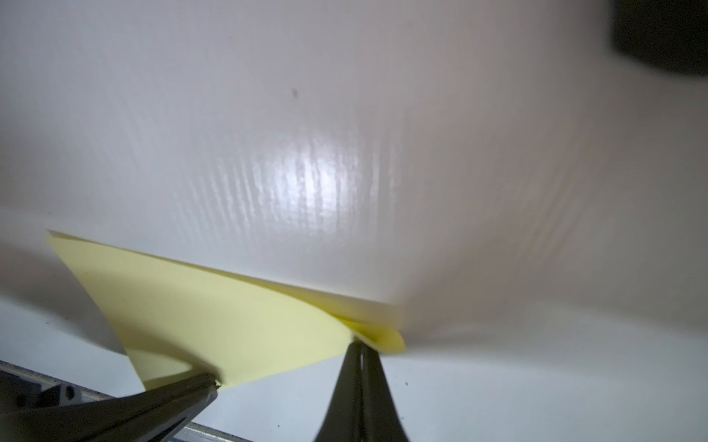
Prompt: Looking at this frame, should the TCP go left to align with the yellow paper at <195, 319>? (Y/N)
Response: Y

